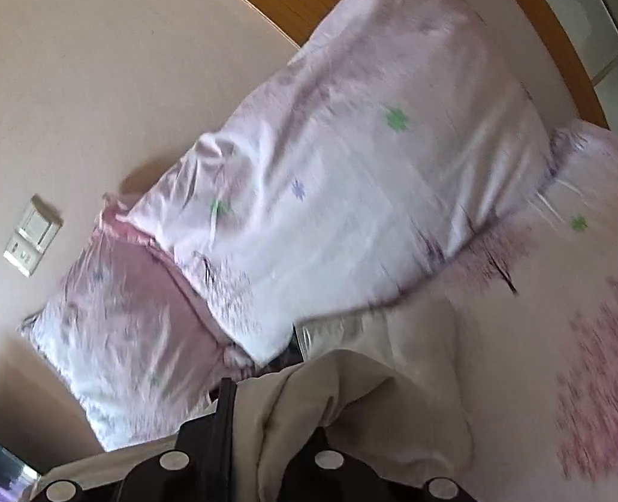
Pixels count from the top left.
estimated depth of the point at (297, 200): 421mm
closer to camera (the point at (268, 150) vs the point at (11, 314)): the point at (268, 150)
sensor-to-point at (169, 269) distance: 582mm
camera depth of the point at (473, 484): 227mm
